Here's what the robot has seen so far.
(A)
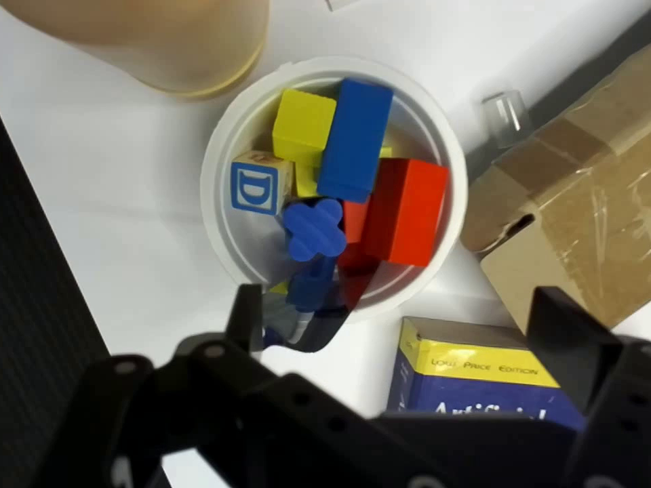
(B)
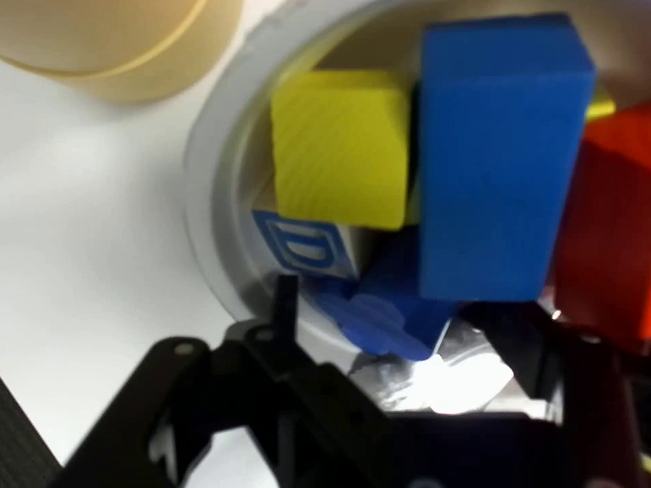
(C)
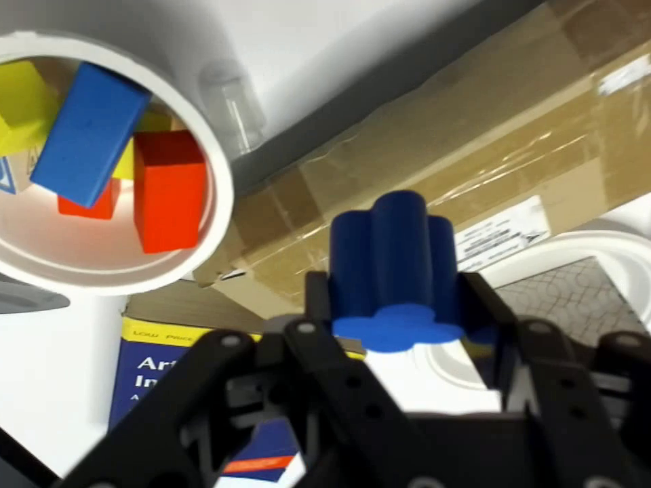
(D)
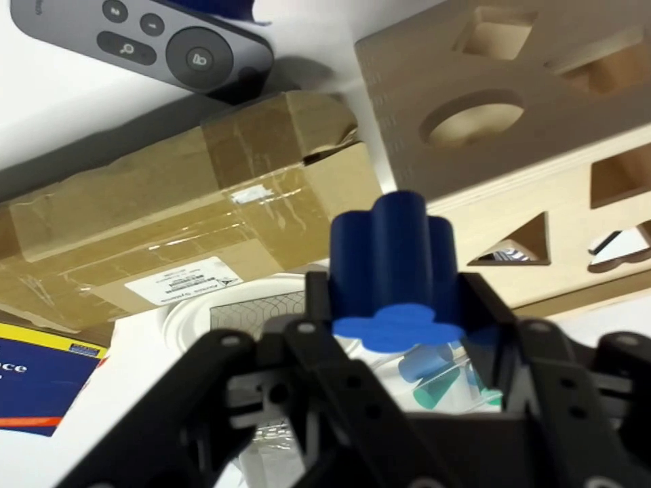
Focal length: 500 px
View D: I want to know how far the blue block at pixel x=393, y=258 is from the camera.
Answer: Close to 15.4 cm.
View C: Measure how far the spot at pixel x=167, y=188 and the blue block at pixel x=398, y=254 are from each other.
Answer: Close to 13.7 cm.
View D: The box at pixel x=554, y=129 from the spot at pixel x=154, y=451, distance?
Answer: About 19.4 cm.
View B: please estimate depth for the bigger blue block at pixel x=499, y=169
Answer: It's roughly 10.3 cm from the lens.
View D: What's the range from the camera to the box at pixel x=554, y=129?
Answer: It's roughly 20.9 cm from the lens.
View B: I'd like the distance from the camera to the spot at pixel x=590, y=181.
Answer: Depth: 12.2 cm.
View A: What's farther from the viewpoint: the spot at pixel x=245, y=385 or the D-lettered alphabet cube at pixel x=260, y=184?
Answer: The D-lettered alphabet cube at pixel x=260, y=184 sits farther back.
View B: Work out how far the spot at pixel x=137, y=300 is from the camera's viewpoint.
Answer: It's 21.0 cm away.
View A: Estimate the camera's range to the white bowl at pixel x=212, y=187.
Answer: Looks like 27.6 cm.
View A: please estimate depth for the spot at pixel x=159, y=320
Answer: About 35.8 cm from the camera.
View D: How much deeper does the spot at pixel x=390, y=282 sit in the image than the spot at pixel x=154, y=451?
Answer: 6.7 cm.
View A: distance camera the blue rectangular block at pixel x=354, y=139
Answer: Roughly 26.7 cm.
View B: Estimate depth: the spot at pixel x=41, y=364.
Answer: It's roughly 21.5 cm from the lens.
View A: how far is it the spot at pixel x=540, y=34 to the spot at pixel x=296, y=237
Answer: That's roughly 21.7 cm.
